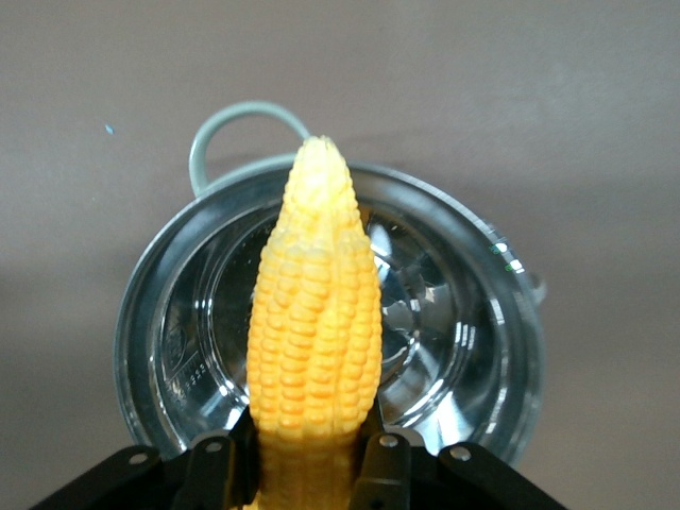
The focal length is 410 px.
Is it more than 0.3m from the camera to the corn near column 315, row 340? no
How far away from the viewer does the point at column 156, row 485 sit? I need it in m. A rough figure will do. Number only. 0.11
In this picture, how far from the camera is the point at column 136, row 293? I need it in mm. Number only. 216
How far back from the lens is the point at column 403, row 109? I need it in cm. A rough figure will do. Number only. 32
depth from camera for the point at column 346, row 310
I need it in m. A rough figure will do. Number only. 0.12
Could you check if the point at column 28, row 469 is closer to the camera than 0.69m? yes
